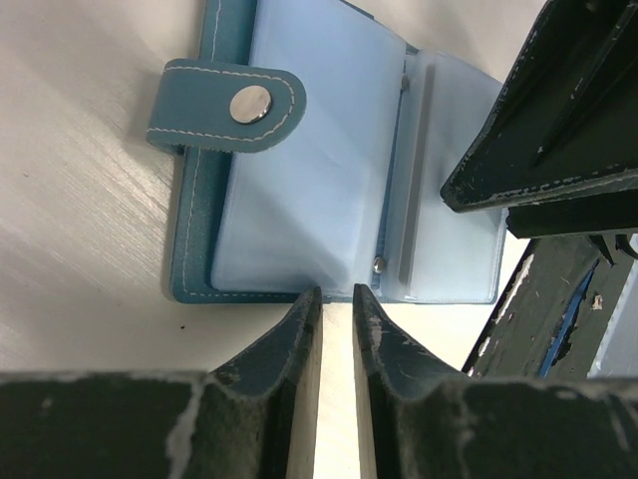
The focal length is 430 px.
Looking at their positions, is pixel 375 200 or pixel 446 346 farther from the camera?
pixel 446 346

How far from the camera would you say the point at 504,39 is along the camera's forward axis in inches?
8.14

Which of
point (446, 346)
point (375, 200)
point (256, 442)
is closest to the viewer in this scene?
point (256, 442)

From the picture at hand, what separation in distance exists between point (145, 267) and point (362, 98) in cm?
8.8

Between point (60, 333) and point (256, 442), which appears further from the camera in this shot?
point (60, 333)

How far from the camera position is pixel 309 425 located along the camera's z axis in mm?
93

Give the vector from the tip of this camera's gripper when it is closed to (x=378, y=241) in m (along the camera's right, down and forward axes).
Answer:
(0.016, -0.018, 0.012)

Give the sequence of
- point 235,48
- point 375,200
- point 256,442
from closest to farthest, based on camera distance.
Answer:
point 256,442
point 235,48
point 375,200

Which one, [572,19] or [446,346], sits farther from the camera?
[446,346]

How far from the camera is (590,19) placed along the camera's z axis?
0.119 metres

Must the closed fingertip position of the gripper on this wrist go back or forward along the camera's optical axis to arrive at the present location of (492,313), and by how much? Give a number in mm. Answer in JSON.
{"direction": "forward", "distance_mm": 69}

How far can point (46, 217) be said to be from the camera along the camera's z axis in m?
0.109

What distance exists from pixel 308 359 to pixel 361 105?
9.2cm

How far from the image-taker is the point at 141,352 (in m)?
0.124

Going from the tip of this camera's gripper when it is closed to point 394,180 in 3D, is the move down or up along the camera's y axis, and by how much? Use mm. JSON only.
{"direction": "up", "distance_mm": 41}

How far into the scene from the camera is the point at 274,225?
13.4cm

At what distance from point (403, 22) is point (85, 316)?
0.498 feet

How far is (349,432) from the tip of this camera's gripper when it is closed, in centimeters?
6.2

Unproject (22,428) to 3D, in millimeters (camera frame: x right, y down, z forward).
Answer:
(-22, 14, 32)

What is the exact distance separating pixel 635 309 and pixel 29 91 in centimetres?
39.0

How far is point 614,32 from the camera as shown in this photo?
0.105 m

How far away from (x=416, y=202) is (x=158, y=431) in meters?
0.139

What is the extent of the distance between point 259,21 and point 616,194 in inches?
5.53

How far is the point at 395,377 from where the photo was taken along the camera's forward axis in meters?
0.072

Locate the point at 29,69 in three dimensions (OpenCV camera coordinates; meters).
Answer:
(-0.068, -0.040, 0.105)

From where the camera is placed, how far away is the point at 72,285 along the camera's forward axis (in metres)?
0.113

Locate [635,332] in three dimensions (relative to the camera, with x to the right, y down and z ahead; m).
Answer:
(0.248, 0.073, 0.322)
